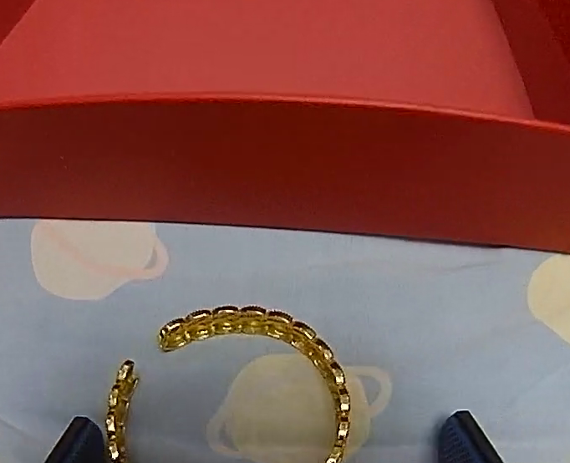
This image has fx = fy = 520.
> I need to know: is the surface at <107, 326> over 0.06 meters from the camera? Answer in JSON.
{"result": true}
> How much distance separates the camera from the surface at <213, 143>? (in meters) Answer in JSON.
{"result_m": 0.120}
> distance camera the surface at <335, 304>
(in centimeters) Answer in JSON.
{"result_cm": 13.5}
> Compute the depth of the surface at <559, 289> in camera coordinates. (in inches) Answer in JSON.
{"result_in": 5.3}
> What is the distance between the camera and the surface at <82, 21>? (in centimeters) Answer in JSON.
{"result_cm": 22.0}
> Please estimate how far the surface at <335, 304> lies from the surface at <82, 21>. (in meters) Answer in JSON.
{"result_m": 0.184}
